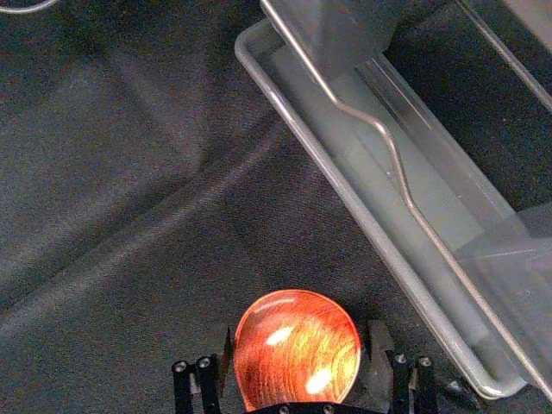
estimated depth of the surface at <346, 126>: 20 cm
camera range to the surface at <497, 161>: 21 cm
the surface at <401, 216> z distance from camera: 19 cm
